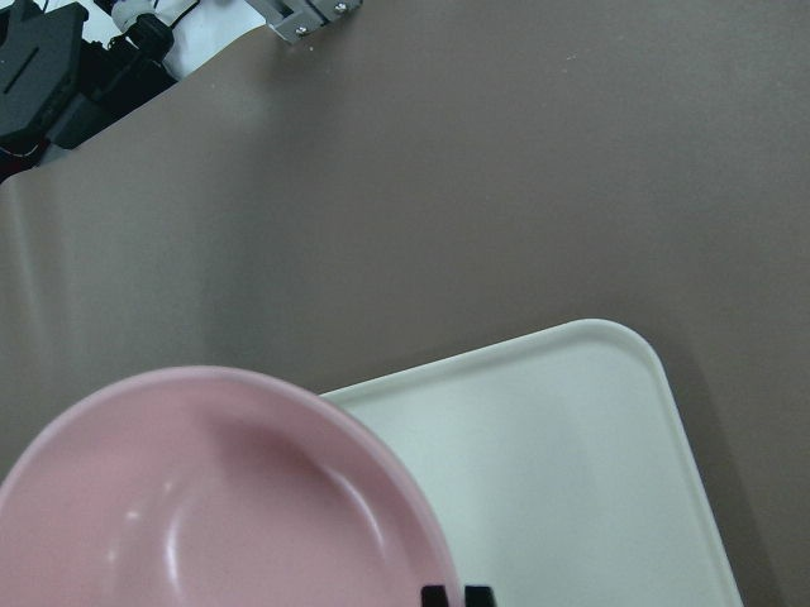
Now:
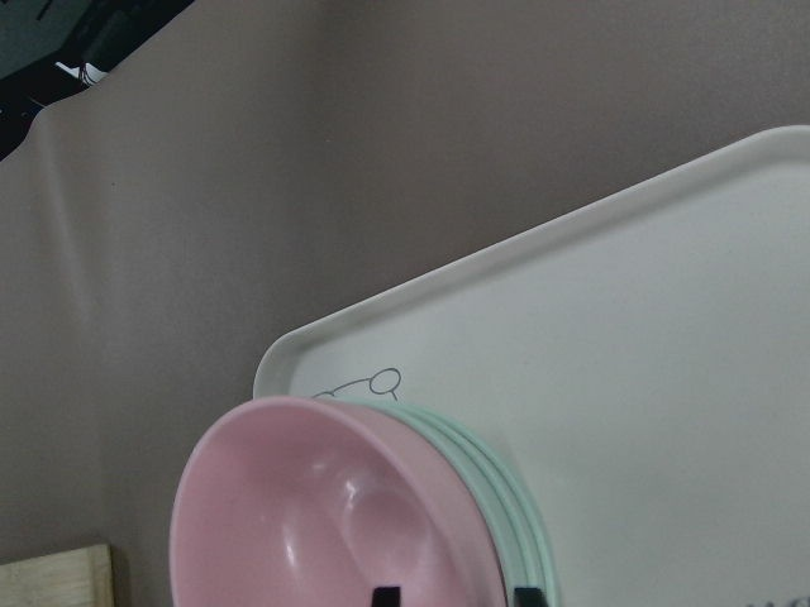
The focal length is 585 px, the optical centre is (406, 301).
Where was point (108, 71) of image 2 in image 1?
[71, 149]
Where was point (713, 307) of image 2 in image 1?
[542, 446]
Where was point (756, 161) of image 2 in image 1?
[579, 337]
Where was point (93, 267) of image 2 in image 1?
[56, 333]
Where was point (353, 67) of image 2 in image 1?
[286, 193]
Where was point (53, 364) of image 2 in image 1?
[20, 417]
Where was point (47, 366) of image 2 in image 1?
[14, 417]
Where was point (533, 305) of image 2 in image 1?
[416, 425]
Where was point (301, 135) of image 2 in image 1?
[241, 246]
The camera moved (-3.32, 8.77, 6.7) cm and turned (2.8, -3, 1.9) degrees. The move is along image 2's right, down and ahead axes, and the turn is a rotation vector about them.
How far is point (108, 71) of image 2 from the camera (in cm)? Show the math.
Same point in image 1: (71, 149)
Lens distortion: small
Without the rotation = (71, 149) rotated by (-2.8, 3, -1.9) degrees = (110, 193)
Shift in y = 193 - 71 = 122 px
Pixels from centre = 193 - 301 = -108 px
Depth = (focal length · move down - pixels from centre · move ahead) / shift = (585 · 8.77 - (-108) · 6.7) / 122 = (5130.45 - (-723.6)) / 122 = 5854.05 / 122 = 48.0 cm
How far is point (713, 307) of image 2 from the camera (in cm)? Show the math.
Same point in image 1: (542, 446)
Lens distortion: small
Without the rotation = (542, 446) rotated by (-2.8, 3, -1.9) degrees = (582, 474)
Shift in y = 474 - 307 = 167 px
Pixels from centre = 474 - 301 = 173 px
Depth = (focal length · move down - pixels from centre · move ahead) / shift = (585 · 8.77 - 173 · 6.7) / 167 = (5130.45 - 1159.1) / 167 = 3971.35 / 167 = 23.8 cm
